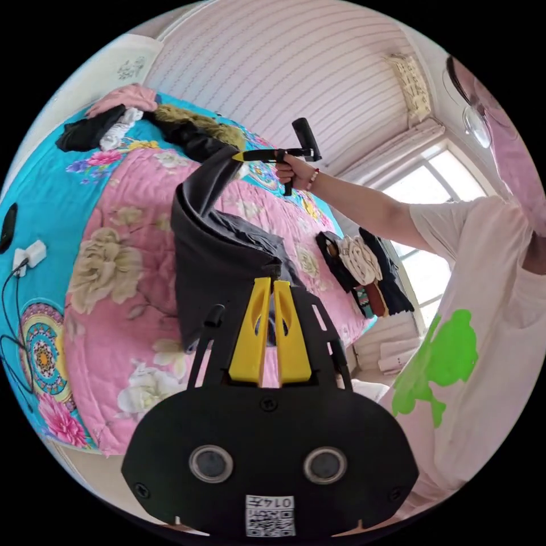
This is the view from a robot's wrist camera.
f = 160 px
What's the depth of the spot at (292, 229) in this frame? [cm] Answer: 77cm, roughly.
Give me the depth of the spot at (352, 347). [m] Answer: It's about 1.87m away.
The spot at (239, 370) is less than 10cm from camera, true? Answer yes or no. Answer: Yes.
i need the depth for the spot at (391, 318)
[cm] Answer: Around 160cm.
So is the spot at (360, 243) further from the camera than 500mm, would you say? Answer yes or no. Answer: Yes.
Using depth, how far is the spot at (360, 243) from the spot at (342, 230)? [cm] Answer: Roughly 143cm in a straight line.
